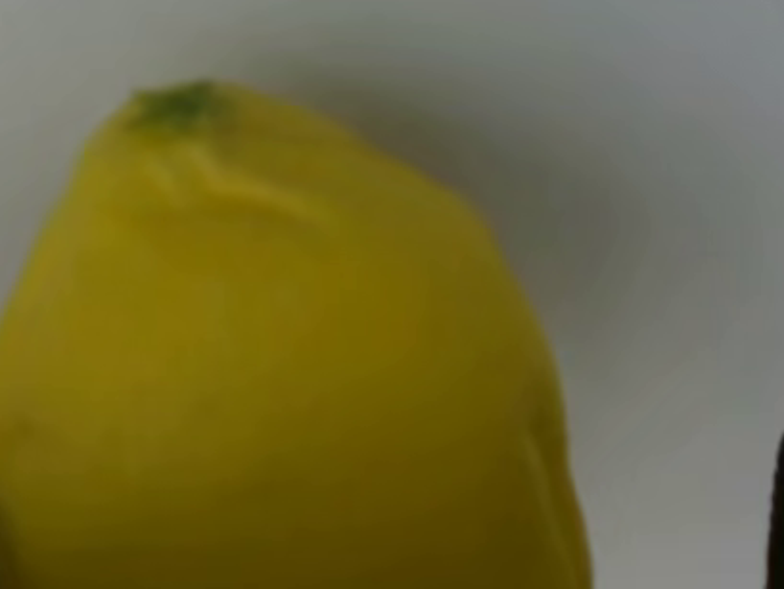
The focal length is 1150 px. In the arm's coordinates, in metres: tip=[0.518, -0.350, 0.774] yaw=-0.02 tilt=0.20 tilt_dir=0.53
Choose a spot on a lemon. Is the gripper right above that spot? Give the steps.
Lemon: pixel (284, 388)
Going straight down, the gripper lands at: (372, 501)
Gap right in the image ≈ -0.010 m
Gap up in the image ≈ 0.019 m
Image right, in the arm's axes = (cos(yaw), sin(yaw)) = (cos(-0.02), sin(-0.02)) = (1.000, -0.020)
Image up, in the arm's axes = (-sin(yaw), cos(yaw)) = (0.020, 1.000)
Move = gap right * image right + gap up * image up = -0.010 * (1.000, -0.020) + 0.019 * (0.020, 1.000) = (-0.010, 0.019) m
Goal = tip + move = (0.518, -0.350) + (-0.010, 0.019) = (0.508, -0.331) m
Length of the move = sqrt((-0.010)^2 + 0.019^2) = 0.021 m
Lined up (within 0.02 m)? 0.021 >= 0.02, so no
